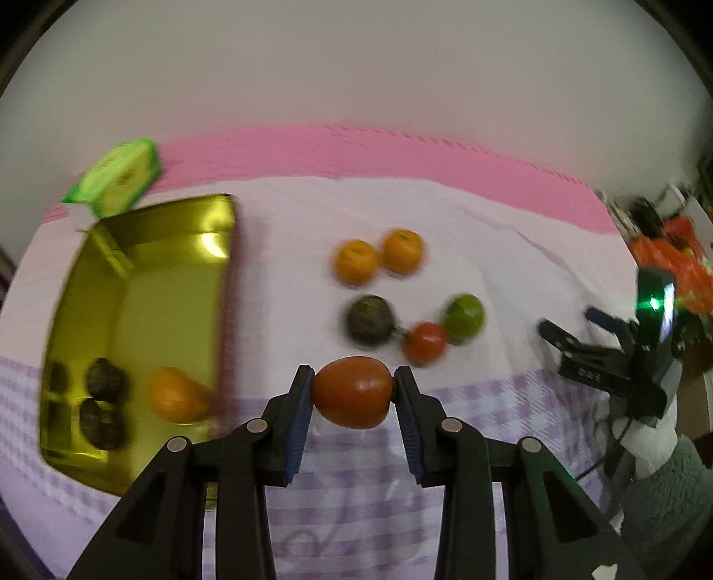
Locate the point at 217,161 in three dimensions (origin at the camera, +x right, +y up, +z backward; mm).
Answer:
(-191, 199, -310)

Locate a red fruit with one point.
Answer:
(424, 342)

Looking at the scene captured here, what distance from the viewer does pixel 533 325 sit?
9.33 inches

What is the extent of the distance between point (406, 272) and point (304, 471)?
0.580ft

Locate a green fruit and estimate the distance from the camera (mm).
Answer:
(464, 316), 198 mm

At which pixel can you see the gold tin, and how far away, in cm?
(133, 312), 18.9 cm

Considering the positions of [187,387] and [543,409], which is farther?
[543,409]

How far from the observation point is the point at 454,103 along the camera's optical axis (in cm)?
33.6

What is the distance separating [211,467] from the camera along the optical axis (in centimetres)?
6.1

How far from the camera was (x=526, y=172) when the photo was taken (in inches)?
15.99

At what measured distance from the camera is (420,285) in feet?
0.798

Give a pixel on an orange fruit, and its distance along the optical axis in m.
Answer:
[176,395], 0.140 m

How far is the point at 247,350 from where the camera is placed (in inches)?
7.61

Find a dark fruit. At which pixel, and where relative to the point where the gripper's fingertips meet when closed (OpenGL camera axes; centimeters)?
[369,320], offset (1.0, 2.4, -6.3)

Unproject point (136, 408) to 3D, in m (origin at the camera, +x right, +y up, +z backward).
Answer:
(-0.171, -0.081, -0.152)

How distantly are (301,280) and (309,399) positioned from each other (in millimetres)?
139

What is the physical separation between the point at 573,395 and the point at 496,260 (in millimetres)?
171

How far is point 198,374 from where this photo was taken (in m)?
0.176

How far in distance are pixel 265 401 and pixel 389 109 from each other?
0.429 m

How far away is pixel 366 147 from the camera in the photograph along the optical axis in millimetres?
354

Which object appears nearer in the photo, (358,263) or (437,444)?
(437,444)

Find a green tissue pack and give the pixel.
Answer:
(116, 176)

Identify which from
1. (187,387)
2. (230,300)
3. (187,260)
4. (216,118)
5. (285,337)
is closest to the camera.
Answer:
(187,387)
